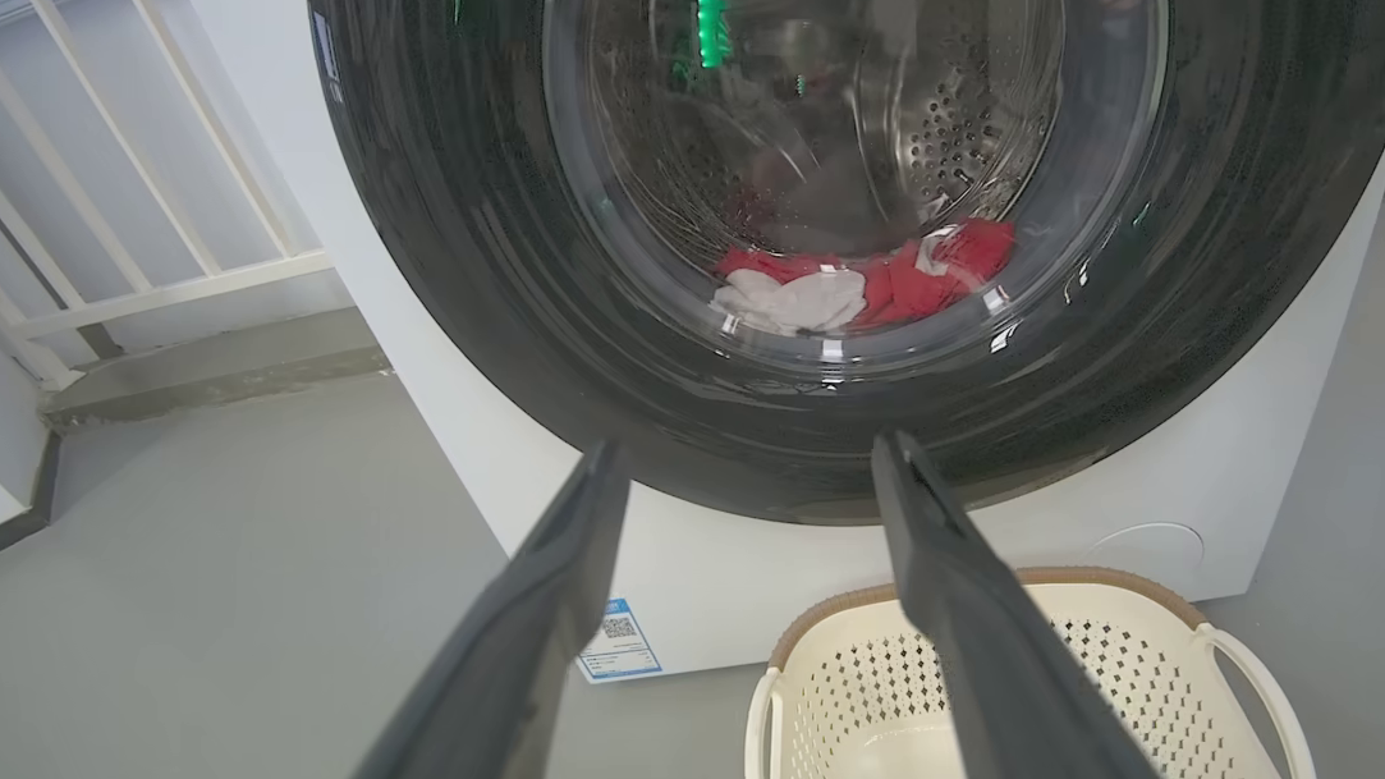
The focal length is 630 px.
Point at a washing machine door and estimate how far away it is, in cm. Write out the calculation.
Pixel: (1232, 218)
Edges: (367, 211), (1351, 211)
Apparent size = 1351 − 367 = 984 px
True size ≈ 44.9 cm
Depth = focal length × true size / apparent size = 630 × 44.9 / 984 = 28.7 cm
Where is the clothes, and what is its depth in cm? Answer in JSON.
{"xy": [893, 282], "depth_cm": 39.7}
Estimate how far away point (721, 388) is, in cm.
36.0
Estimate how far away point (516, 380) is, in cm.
33.2
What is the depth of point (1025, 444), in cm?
33.8
